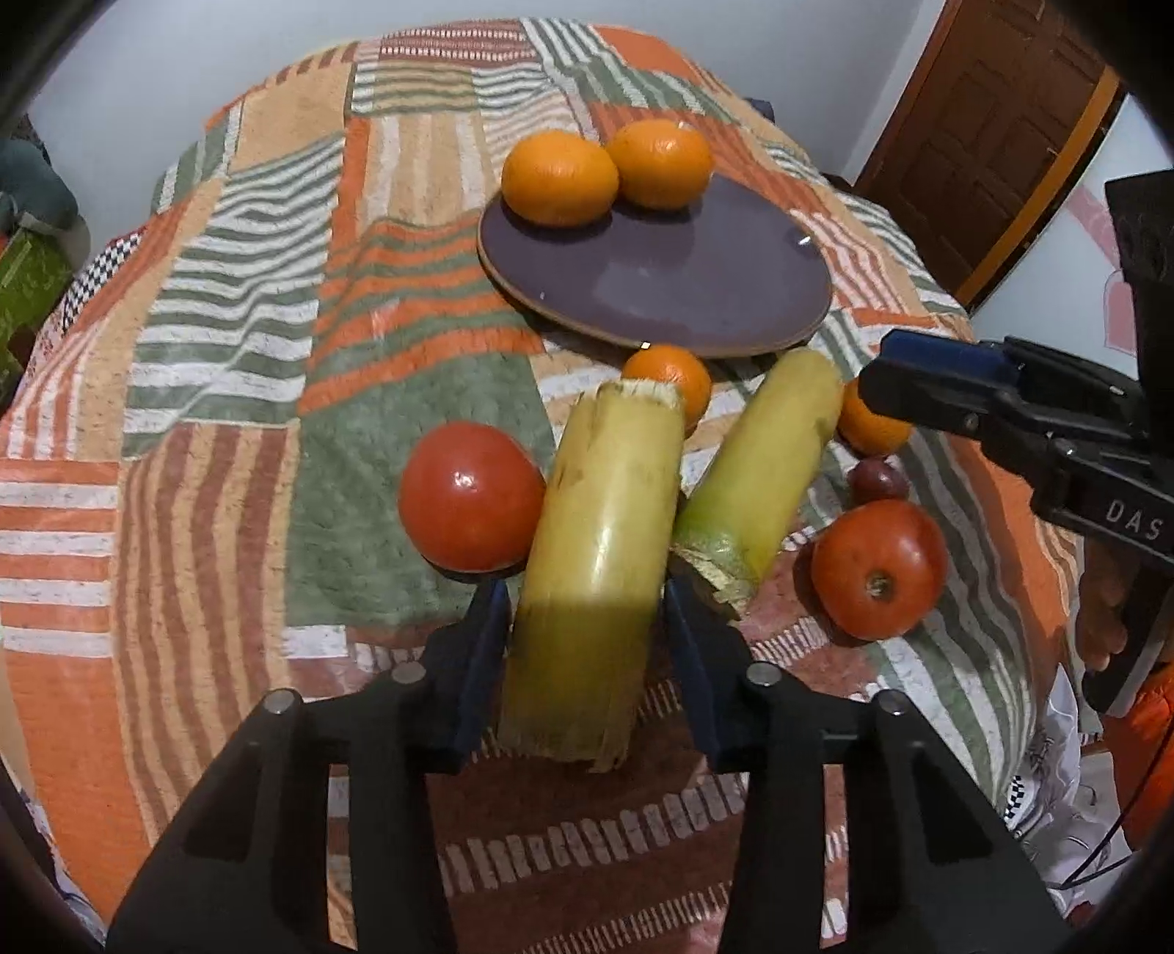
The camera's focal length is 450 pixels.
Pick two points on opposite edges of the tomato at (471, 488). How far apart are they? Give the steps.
Physical size ≈ 4.6 cm
Edge pixels: (454, 577), (485, 424)
Apparent size = √((485 − 454)² + (577 − 424)²) = 156 px
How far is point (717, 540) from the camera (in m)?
0.125
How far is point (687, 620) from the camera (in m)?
0.097
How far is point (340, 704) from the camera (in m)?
0.069
